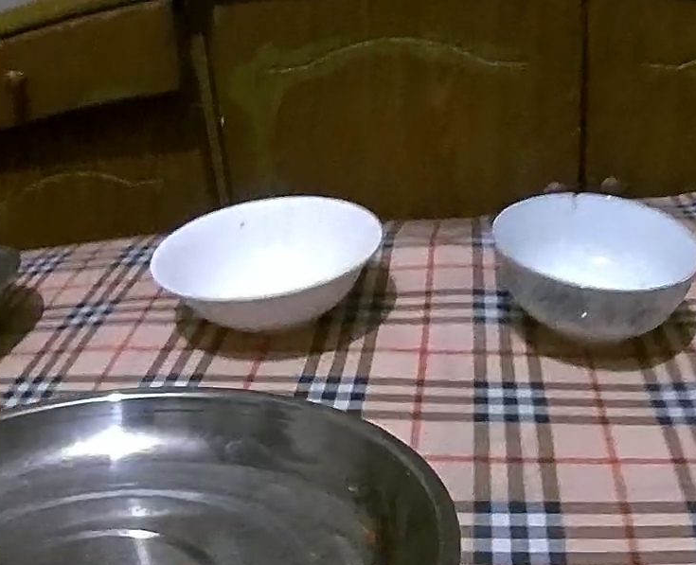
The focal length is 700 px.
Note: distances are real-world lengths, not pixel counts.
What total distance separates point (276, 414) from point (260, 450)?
0.041 feet

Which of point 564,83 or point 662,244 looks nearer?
point 662,244

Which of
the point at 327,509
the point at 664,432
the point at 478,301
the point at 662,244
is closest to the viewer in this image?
the point at 327,509

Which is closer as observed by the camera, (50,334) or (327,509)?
(327,509)

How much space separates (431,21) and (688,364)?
0.42m

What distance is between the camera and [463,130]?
698 millimetres

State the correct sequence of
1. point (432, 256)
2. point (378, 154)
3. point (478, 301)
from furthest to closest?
point (378, 154), point (432, 256), point (478, 301)

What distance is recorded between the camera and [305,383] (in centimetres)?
40.4

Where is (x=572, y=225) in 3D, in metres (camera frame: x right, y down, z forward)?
(0.149, -0.042, 0.459)

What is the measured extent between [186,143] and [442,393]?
1.599ft

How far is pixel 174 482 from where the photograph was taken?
216 mm

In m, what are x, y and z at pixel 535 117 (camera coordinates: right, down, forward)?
(0.182, -0.169, 0.677)

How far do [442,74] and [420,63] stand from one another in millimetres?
23

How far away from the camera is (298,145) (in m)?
0.73

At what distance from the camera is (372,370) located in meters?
0.41

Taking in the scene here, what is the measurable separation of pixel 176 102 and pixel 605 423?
57.2cm

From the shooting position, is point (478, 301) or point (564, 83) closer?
point (478, 301)

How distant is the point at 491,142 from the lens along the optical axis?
0.70m

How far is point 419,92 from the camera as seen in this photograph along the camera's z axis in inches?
27.17

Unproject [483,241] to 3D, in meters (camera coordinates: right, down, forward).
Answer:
(0.103, -0.033, 0.541)

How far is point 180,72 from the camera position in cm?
71.0

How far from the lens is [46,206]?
82.2cm

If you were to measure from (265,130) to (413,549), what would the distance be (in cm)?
63.2
